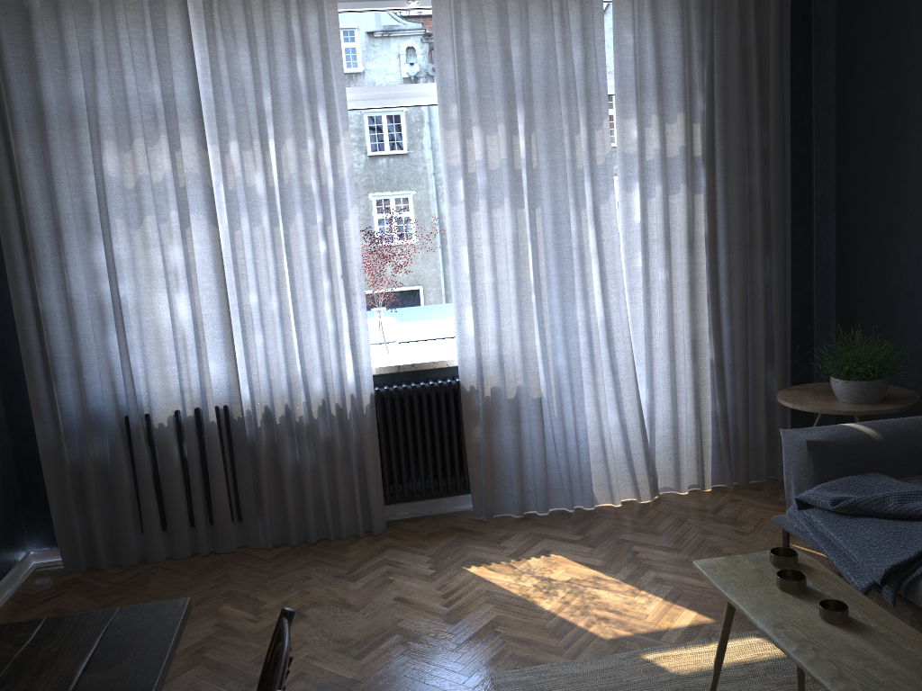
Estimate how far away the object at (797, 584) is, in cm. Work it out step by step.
Opposite edges: (770, 549), (841, 624)
Physical size ≈ 26.2 cm
Size in pixels = √((841 − 770)² + (624 − 549)²) = 103 px
Focal length ≈ 800 px
Depth = focal length × physical size / size in pixels = 800 × 26.2 / 103 = 203.5 cm
